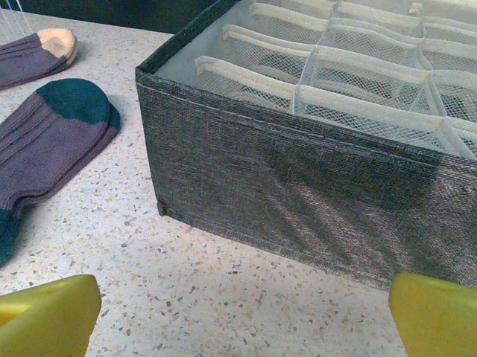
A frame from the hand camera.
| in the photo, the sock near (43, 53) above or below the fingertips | above |
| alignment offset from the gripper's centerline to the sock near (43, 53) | 23.2 centimeters left and 5.7 centimeters up |
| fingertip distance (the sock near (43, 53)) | 38.3 centimeters |
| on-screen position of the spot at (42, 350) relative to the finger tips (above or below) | below |
